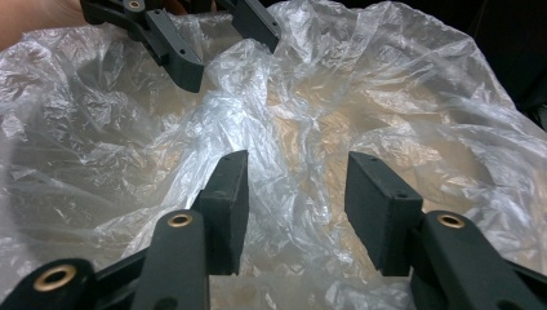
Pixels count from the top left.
Work out how far the point at (x=262, y=53) is from the point at (x=252, y=58). (Unit: cm) Tell me briefly.
=> Looks like 0.8 centimeters.
What depth would a depth sensor at the camera report for the point at (x=252, y=58)? (Unit: cm) Tell me briefly.
=> Close to 19.3 centimeters.
Tell me the distance from the viewpoint to the point at (x=62, y=18). (Unit: cm) Answer in a sentence.
=> It's roughly 21.0 centimeters from the lens.
Between the point at (x=94, y=20) and the point at (x=262, y=53), which is further from where the shot was taken? Answer in a sentence.
=> The point at (x=262, y=53) is more distant.
From where this photo was taken, how far away is the point at (x=416, y=249)? (Unit: cm) Answer in a sentence.
=> Its depth is about 6.9 centimeters.
